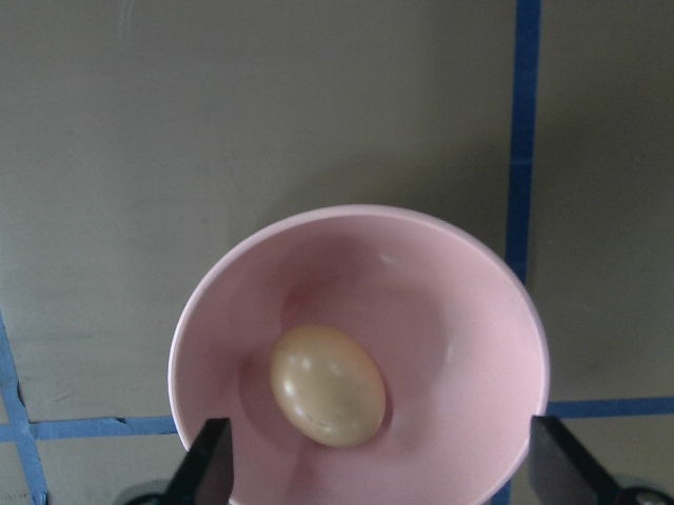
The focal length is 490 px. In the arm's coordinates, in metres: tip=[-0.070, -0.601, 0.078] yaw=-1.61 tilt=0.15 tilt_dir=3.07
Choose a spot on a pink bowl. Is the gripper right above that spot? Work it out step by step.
Pink bowl: at (445, 320)
Going straight down, the gripper lands at: (369, 362)
Error right in the picture: about 0.033 m
Error up in the picture: about 0.016 m
Picture right, in the arm's axes = (cos(yaw), sin(yaw)) = (cos(-1.61), sin(-1.61)) = (-0.039, -0.999)
Picture up, in the arm's axes = (-sin(yaw), cos(yaw)) = (0.999, -0.039)
Move = error right * picture right + error up * picture up = 0.033 * (-0.039, -0.999) + 0.016 * (0.999, -0.039) = (0.015, -0.034) m
New position = tip + move = (-0.070, -0.601) + (0.015, -0.034) = (-0.055, -0.635) m
Distance to move = sqrt(0.015^2 + (-0.034)^2) = 0.037 m
Lined up (within 0.02 m)? 0.037 >= 0.02, so no
